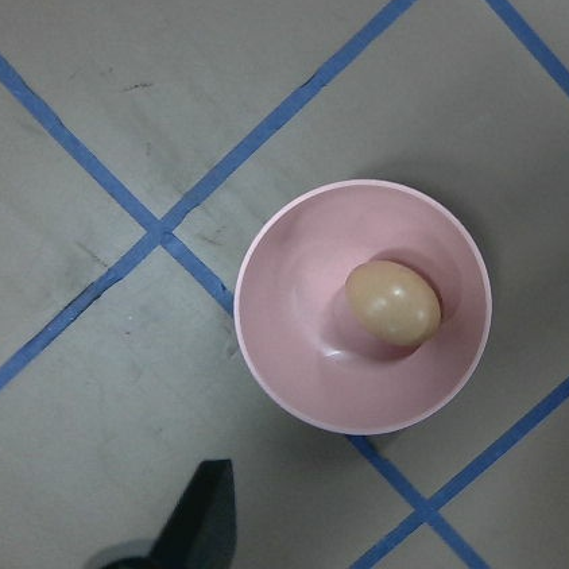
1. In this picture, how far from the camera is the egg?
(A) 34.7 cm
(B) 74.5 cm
A
